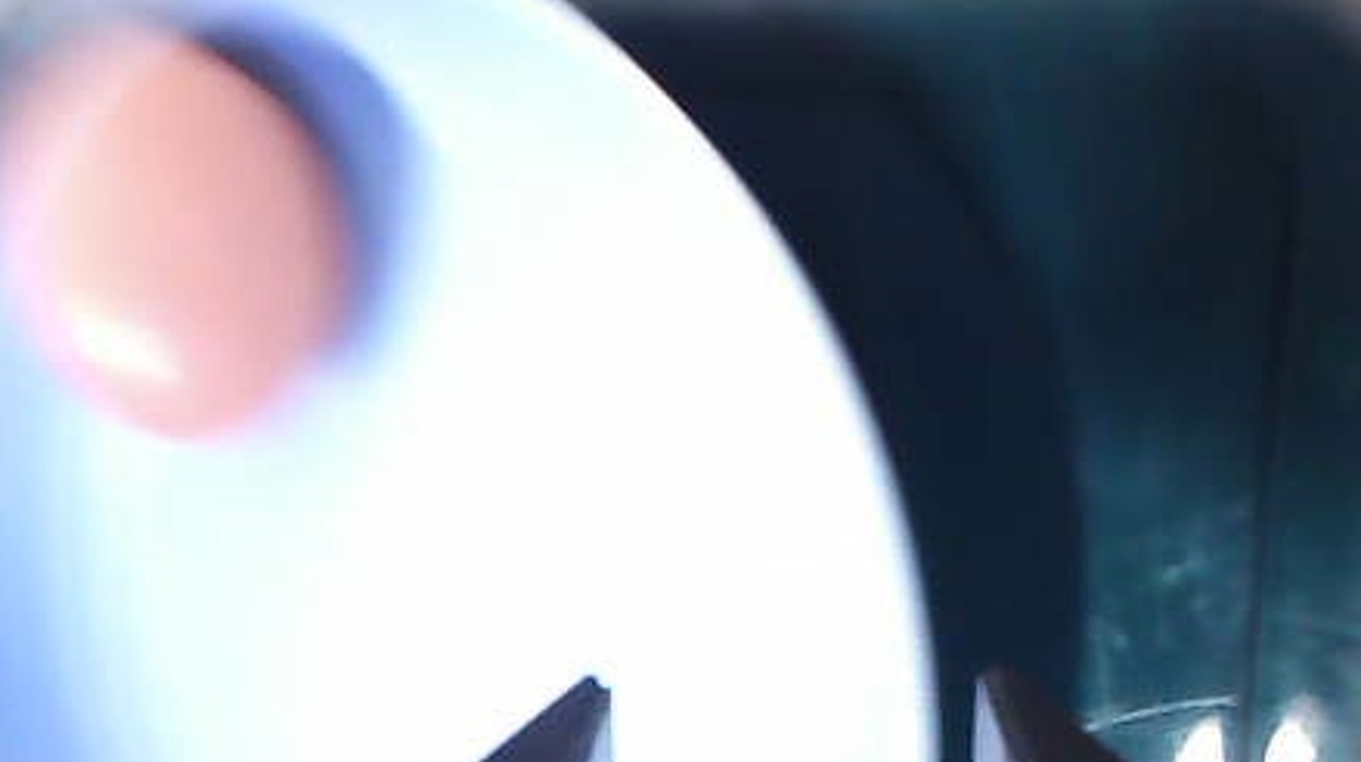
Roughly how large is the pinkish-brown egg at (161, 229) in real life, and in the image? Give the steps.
Actual span ≈ 4.8 cm
Endpoints: (44, 347), (285, 106)
Span in pixels = sqrt((285 - 44)^2 + (347 - 106)^2) = 341 px
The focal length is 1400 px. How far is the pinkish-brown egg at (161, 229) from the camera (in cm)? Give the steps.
Depth = focal length * actual span / span in pixels = 1400 * 4.8 / 341 = 19.7 cm
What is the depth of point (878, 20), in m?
0.170
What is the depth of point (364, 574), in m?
0.227
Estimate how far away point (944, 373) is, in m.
0.173
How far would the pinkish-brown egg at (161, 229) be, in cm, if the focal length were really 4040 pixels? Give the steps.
Depth = focal length * actual span / span in pixels = 4040 * 4.8 / 341 = 56.9 cm
